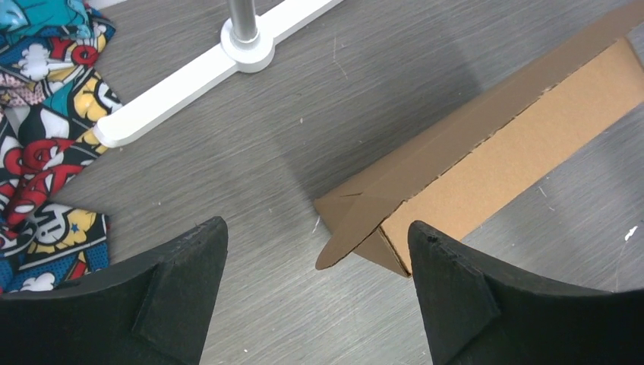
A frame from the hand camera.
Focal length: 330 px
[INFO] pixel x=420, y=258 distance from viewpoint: 5.1 in
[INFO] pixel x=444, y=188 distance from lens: 8.6 in
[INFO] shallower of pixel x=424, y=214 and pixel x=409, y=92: pixel x=424, y=214
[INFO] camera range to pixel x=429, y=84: 16.8 in
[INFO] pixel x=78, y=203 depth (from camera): 13.5 in
